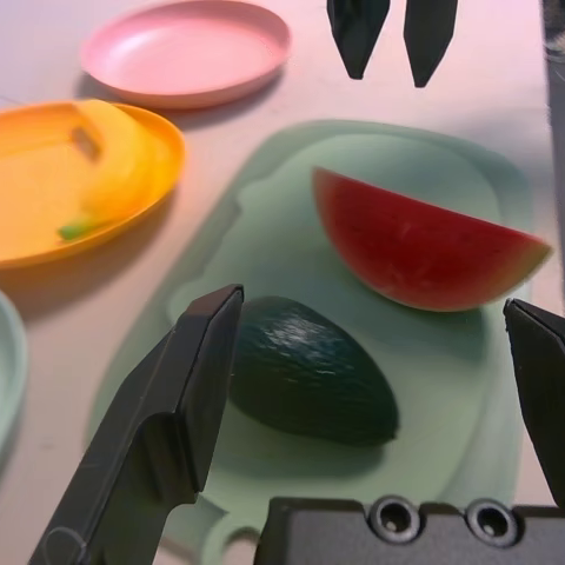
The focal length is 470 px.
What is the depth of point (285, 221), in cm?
31.5
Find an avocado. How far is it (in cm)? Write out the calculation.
Position in the image: (312, 372)
Endpoints: (306, 437), (329, 322)
Span in pixels = √((329 − 306)² + (437 − 322)²) = 117 px
True span ≈ 4.8 cm
Depth = focal length × true span / span in pixels = 470 × 4.8 / 117 = 19.3 cm
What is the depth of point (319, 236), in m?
0.306
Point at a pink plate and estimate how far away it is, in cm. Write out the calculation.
Position in the image: (188, 48)
Endpoints: (81, 54), (287, 54)
Span in pixels = 287 − 81 = 206 px
True span ≈ 19.1 cm
Depth = focal length × true span / span in pixels = 470 × 19.1 / 206 = 43.6 cm
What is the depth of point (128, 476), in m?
0.070
